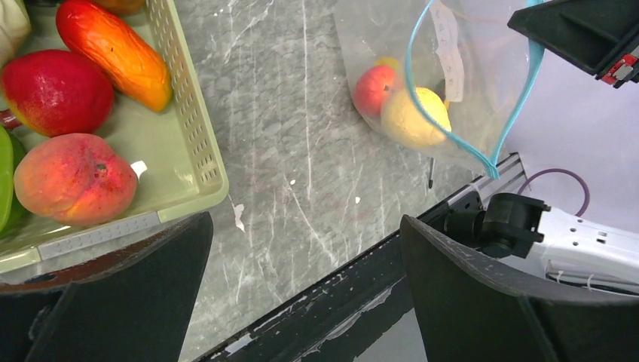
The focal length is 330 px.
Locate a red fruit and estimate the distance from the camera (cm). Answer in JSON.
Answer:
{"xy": [56, 90], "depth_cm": 25.2}

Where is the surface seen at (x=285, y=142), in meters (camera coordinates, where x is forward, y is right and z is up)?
(0.428, -0.044, 0.054)

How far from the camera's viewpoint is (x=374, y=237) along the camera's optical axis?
0.49m

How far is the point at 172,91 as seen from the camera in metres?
0.34

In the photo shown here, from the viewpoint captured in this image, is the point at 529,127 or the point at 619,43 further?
the point at 529,127

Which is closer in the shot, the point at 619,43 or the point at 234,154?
the point at 619,43

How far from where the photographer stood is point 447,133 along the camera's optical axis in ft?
1.13

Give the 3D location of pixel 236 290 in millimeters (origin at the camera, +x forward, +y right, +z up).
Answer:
(376, -95, -125)

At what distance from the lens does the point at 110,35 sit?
11.43 inches

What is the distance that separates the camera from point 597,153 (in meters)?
0.59

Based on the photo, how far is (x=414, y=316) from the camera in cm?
50.4

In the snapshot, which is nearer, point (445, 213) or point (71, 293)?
point (71, 293)

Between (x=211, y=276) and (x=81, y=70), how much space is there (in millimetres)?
233

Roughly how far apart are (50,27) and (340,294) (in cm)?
43.6

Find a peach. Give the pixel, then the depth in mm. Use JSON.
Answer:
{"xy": [74, 179], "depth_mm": 245}

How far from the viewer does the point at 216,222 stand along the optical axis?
1.221ft

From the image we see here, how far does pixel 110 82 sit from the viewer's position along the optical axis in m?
0.29

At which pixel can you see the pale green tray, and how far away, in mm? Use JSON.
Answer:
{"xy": [188, 128], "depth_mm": 336}

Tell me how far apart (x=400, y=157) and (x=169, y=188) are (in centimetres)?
34.9

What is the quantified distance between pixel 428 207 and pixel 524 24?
33.6 centimetres
